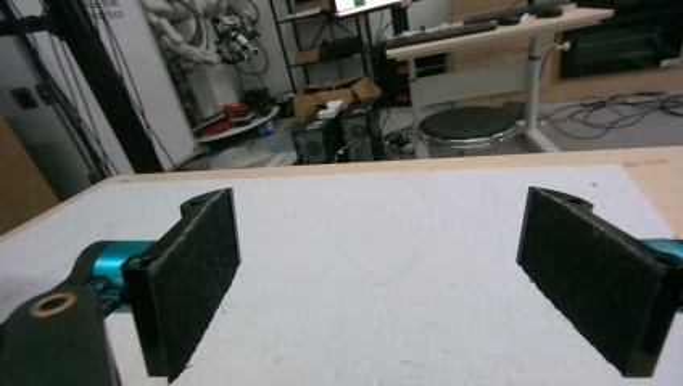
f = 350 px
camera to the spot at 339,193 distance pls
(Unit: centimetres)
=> Roughly 43.8 cm from the viewpoint.
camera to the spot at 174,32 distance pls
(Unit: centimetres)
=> Roughly 248.5 cm from the viewpoint.
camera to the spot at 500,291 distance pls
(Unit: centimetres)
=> Roughly 25.7 cm from the viewpoint.
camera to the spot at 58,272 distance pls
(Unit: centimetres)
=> Roughly 39.9 cm from the viewpoint.
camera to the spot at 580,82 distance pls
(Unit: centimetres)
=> Roughly 246.4 cm from the viewpoint.
